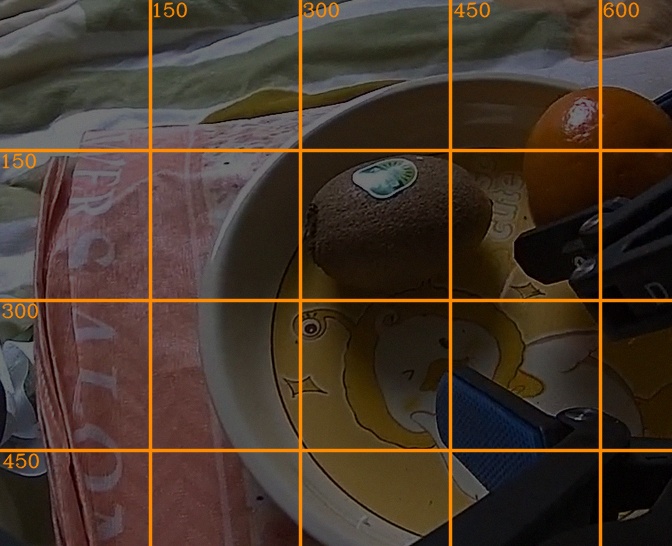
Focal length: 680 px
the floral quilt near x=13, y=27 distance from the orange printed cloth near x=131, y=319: 62.6 cm
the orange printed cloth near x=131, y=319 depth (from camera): 25.2 cm
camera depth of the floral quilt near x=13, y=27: 70.6 cm
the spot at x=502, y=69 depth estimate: 58.8 cm
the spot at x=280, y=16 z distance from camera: 68.2 cm
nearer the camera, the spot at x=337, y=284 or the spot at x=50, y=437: The spot at x=50, y=437
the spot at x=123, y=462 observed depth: 21.8 cm
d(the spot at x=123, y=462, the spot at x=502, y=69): 49.8 cm
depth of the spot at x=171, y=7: 67.1 cm
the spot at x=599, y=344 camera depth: 22.4 cm
